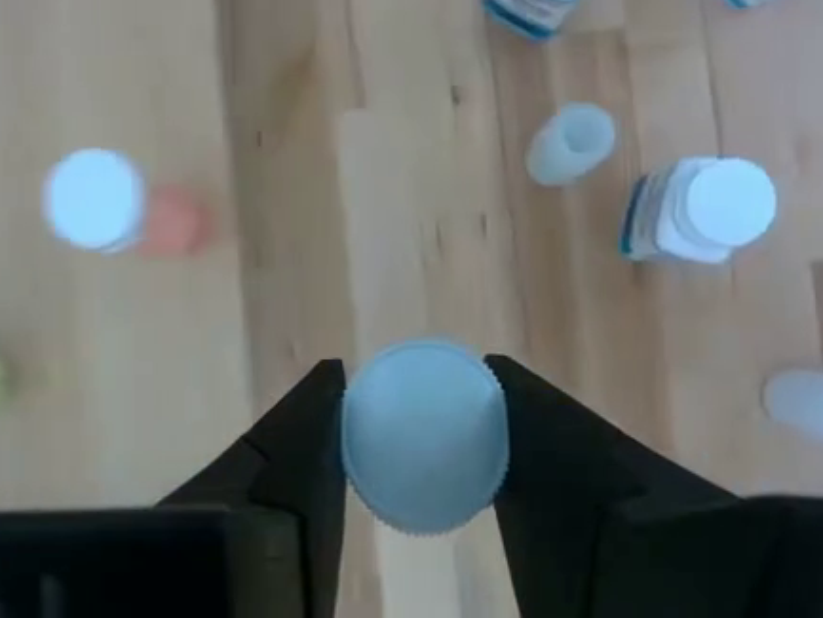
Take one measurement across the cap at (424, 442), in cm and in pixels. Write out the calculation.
Real size ≈ 2.7 cm
Edge pixels: (424, 339), (424, 535)
Apparent size = 535 − 339 = 196 px
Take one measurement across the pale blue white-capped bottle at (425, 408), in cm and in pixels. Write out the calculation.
Real size ≈ 2.7 cm
Edge pixels: (425, 339), (425, 535)
Apparent size = 535 − 339 = 196 px
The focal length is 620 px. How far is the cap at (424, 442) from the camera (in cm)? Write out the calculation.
Distance = focal length × real size ÷ apparent size = 620 × 2.7 ÷ 196 = 8.5 cm
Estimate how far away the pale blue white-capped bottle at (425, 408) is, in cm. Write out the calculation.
Distance = focal length × real size ÷ apparent size = 620 × 2.7 ÷ 196 = 8.5 cm
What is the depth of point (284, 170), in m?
0.370
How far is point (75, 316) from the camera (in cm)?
22.4
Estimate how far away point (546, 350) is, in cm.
35.7
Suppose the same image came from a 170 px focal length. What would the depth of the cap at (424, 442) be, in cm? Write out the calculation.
Distance = focal length × real size ÷ apparent size = 170 × 2.7 ÷ 196 = 2.3 cm
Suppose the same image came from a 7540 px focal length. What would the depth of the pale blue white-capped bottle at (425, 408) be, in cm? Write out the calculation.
Distance = focal length × real size ÷ apparent size = 7540 × 2.7 ÷ 196 = 103.9 cm
